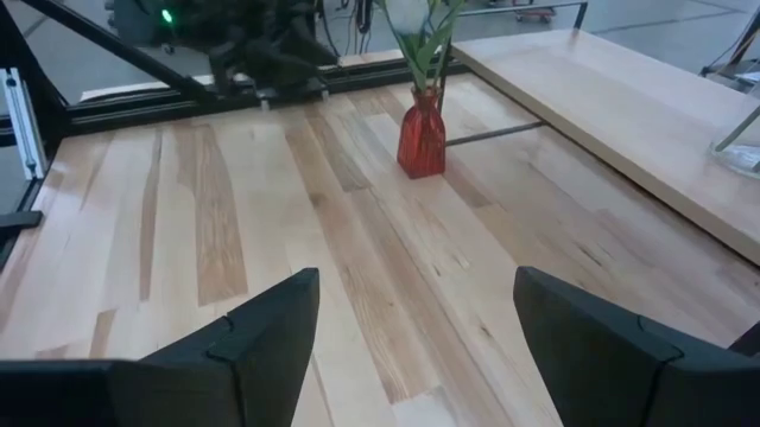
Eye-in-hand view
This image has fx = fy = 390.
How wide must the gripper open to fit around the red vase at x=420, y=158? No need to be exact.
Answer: I'd say 6 cm.
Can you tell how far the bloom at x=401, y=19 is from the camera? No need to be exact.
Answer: Roughly 34 cm from the viewpoint.
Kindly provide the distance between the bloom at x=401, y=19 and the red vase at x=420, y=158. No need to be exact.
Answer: They're about 19 cm apart.
